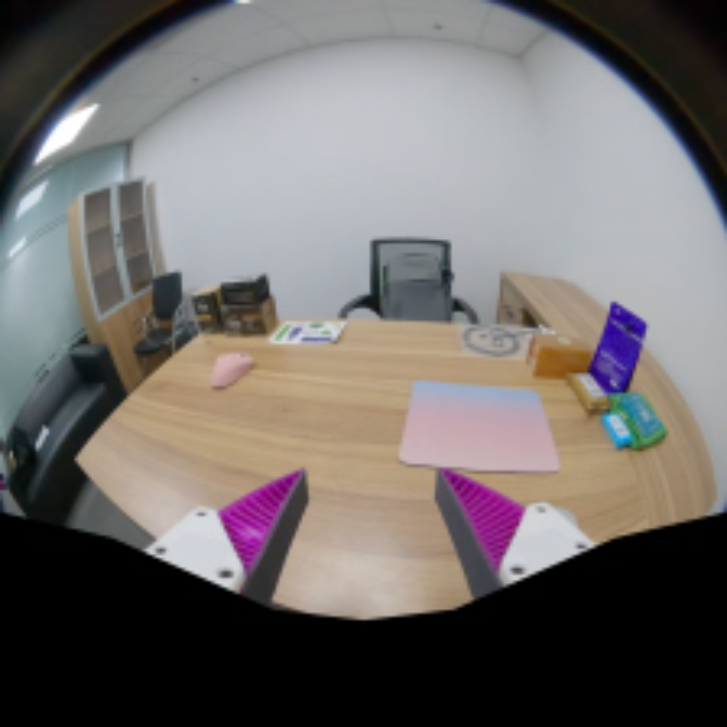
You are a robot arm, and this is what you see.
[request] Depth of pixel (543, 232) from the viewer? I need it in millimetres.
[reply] 1476 millimetres
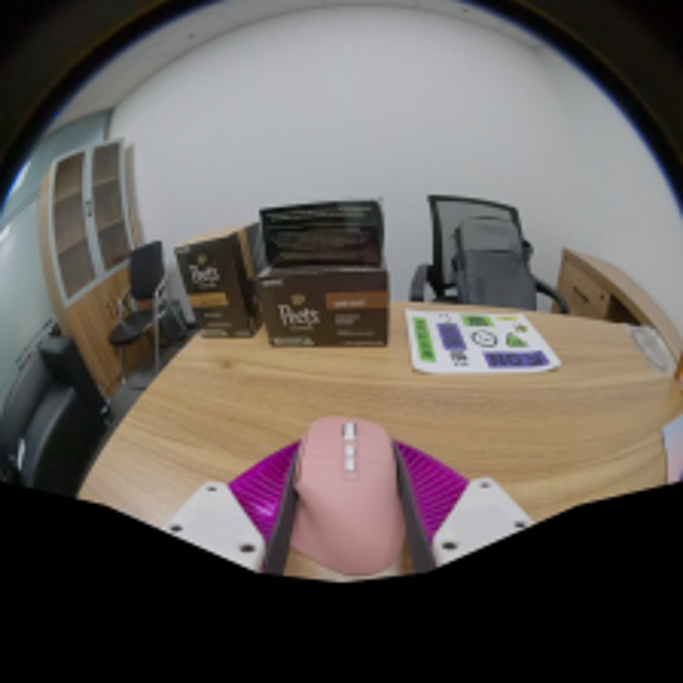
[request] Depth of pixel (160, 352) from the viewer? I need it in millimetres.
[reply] 1738 millimetres
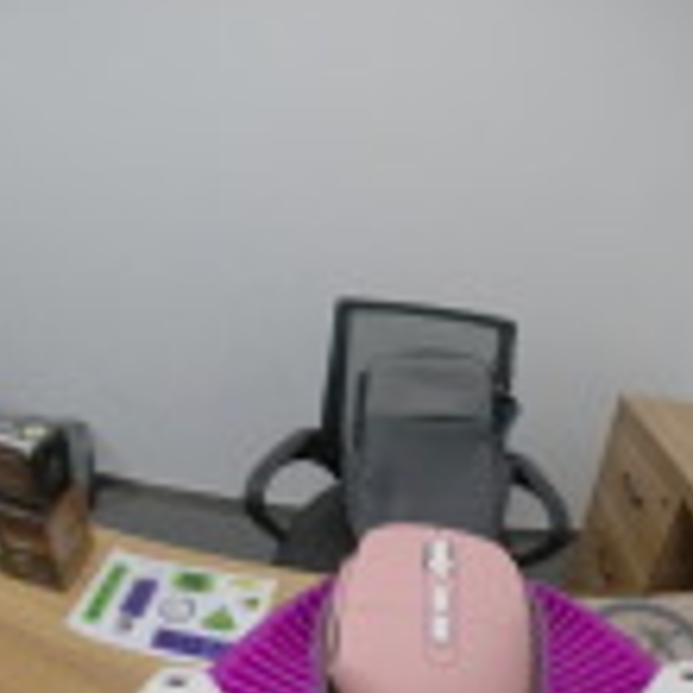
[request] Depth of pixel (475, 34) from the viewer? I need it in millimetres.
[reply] 1403 millimetres
